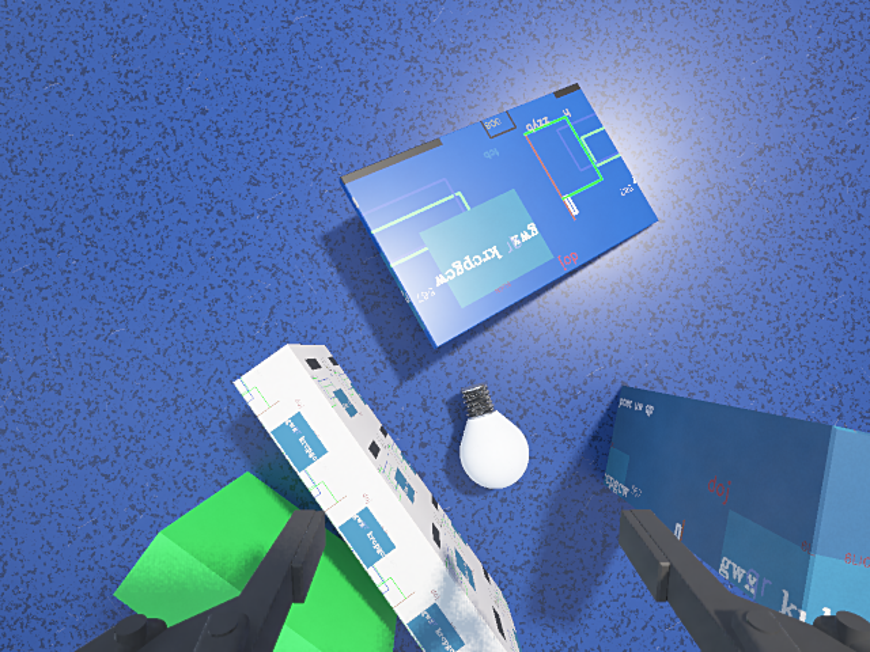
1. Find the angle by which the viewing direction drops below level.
Around 87°
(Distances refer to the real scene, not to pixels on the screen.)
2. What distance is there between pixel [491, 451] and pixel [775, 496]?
Around 126 mm
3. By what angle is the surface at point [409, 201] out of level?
Around 17°
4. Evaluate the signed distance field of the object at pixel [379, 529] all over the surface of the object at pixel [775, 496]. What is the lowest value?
Around 88 mm
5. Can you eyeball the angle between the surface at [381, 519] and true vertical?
Around 90°
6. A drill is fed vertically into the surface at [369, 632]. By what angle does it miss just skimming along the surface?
Around 0°
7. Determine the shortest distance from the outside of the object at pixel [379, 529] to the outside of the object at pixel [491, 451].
Around 26 mm
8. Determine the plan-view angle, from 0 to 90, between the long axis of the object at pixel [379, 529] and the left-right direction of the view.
Around 54°
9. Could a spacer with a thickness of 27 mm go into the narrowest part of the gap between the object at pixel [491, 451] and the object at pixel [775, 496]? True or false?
True
